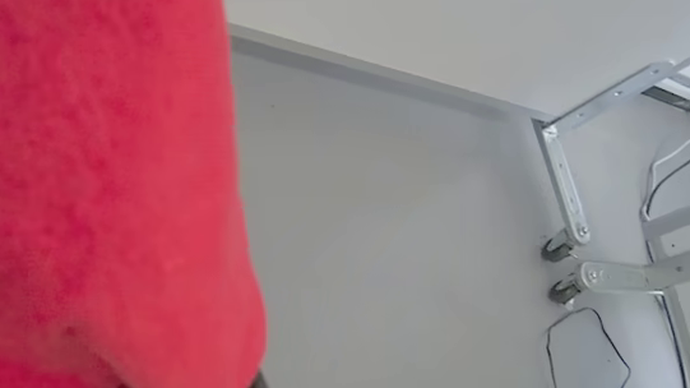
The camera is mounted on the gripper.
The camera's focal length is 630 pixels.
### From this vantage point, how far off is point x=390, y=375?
75.9 cm.

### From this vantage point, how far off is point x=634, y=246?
120.0 cm.

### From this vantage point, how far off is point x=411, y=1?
79.7 cm.

